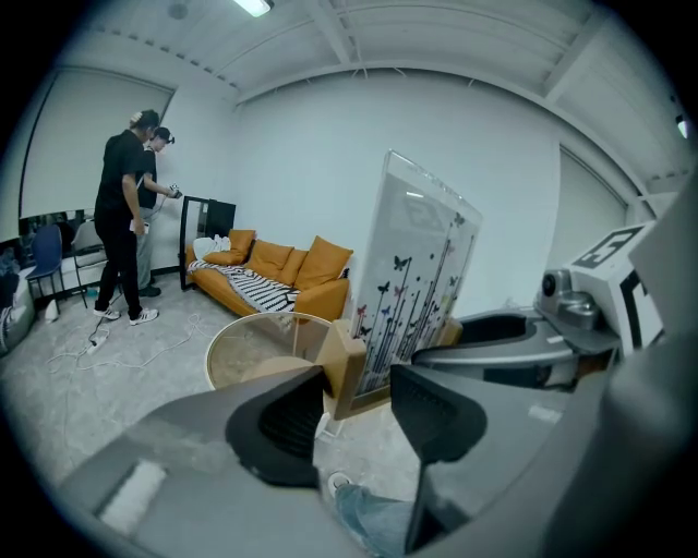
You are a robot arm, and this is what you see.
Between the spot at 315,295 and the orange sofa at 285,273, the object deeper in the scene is the orange sofa at 285,273.
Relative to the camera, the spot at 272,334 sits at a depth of 0.803 m.
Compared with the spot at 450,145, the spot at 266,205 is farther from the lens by 0.614 m.
